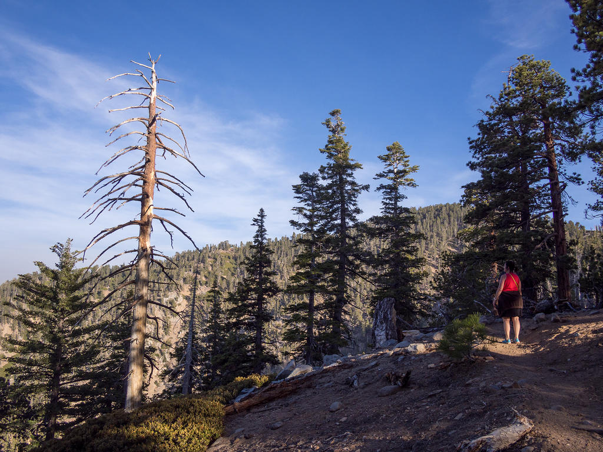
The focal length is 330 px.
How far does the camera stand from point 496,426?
4.77m

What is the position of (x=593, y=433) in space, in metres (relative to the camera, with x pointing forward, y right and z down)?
(4.28, 3.77, 2.68)

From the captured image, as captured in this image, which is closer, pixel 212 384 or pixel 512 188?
pixel 512 188

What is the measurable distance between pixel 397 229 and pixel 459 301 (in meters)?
7.31

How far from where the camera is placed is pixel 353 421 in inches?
272

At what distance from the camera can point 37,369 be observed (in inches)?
924

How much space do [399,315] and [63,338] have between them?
23806mm

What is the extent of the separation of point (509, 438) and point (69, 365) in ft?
91.2

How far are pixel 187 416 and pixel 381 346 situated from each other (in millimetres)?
8736

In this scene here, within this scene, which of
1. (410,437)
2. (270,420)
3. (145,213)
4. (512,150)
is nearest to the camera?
(410,437)

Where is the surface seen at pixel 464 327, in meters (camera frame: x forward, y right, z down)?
(7.43, 3.66, 2.27)

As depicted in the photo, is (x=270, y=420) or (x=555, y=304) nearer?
(x=270, y=420)

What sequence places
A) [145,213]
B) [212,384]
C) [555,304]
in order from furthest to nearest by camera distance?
[212,384] > [555,304] > [145,213]

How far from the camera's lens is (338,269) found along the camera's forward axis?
80.2ft

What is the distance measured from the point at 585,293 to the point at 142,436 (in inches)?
677

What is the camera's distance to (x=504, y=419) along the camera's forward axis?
16.1ft

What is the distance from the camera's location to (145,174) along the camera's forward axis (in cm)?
1016

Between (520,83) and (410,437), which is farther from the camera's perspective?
(520,83)

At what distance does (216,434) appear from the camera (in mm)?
8242

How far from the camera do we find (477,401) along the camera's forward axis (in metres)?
5.88

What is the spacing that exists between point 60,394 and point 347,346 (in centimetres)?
2069

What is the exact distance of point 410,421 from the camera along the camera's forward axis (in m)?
6.01

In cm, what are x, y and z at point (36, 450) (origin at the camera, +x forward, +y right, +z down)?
(834, -666, 564)
